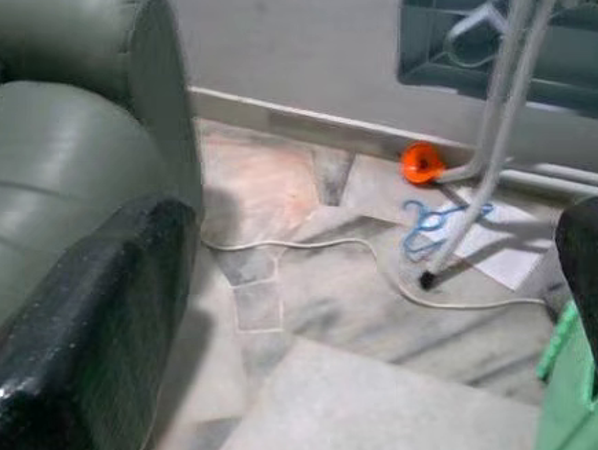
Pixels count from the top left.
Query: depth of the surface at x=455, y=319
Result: 39.3 inches
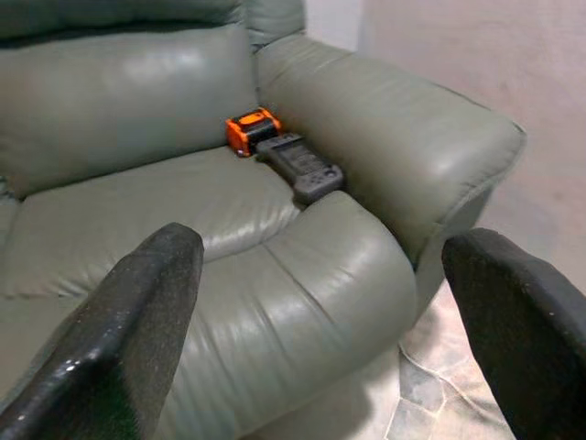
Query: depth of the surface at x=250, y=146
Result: 31.5 inches
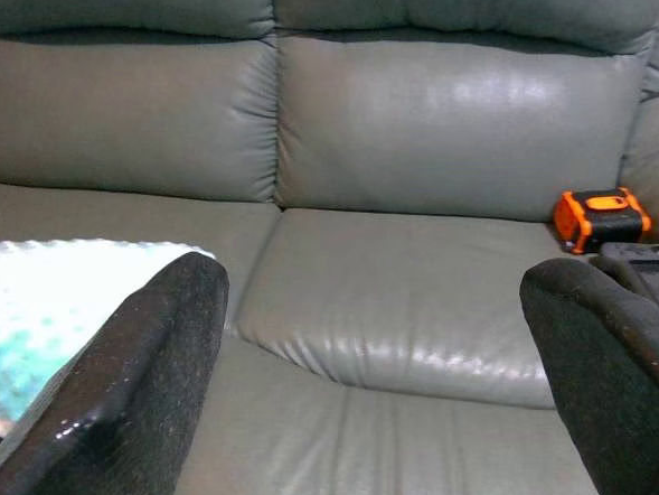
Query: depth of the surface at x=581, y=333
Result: 3.1 inches
